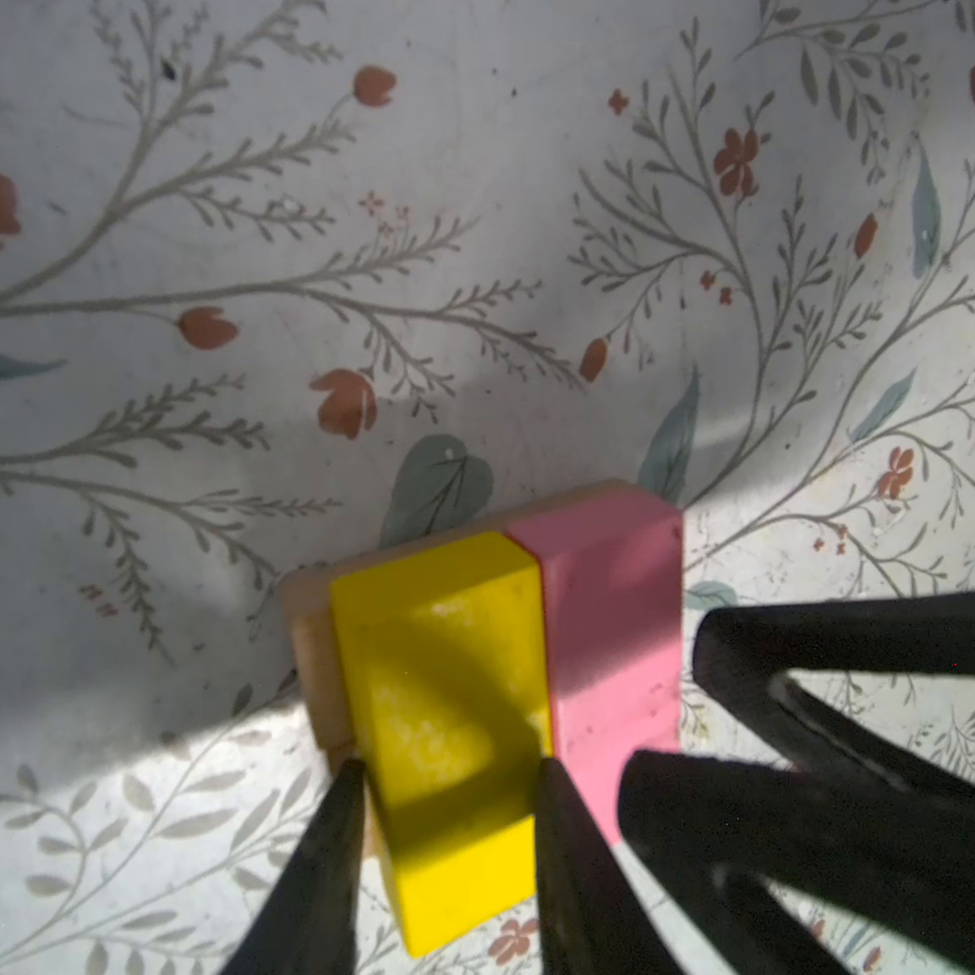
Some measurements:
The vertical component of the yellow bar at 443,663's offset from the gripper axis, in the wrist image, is 1.0 inches up.
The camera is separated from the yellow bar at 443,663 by 3.3 inches.
